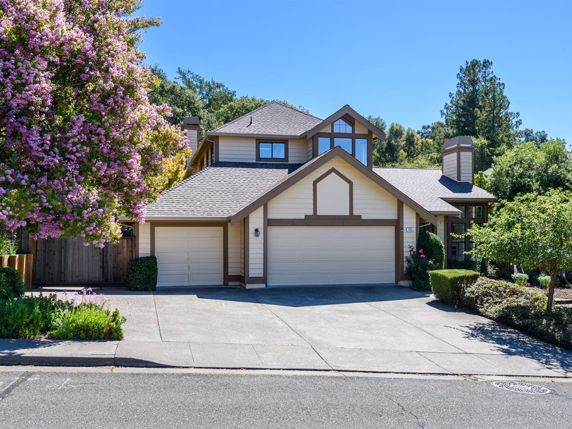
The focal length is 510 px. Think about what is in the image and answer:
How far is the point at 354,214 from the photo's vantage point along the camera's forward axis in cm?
1835

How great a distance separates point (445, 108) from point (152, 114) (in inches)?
2145

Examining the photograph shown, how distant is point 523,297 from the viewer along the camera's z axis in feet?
46.0

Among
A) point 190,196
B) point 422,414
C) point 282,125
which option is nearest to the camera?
point 422,414

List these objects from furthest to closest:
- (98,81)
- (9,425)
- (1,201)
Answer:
(98,81), (1,201), (9,425)

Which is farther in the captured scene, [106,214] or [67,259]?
[67,259]

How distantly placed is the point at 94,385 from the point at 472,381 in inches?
230

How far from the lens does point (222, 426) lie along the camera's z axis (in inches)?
225

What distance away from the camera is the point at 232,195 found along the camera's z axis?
1908 cm

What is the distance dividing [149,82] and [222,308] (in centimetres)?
599

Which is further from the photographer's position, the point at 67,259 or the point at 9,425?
the point at 67,259

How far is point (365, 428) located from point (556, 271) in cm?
881

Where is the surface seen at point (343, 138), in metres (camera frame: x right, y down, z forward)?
(2.46, -3.22, 21.63)

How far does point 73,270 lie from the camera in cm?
1721

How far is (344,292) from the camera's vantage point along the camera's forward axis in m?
16.8

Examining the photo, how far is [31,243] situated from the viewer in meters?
16.2

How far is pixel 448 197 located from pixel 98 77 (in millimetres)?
17089

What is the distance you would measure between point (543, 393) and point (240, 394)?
15.4 feet

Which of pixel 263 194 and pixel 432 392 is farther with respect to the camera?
pixel 263 194

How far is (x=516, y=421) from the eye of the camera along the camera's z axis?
6363 mm

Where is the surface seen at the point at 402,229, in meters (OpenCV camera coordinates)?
(4.24, 0.54, 18.58)

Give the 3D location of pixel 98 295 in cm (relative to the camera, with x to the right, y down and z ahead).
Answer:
(-473, 204, 1282)

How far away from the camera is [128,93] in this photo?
10371 millimetres
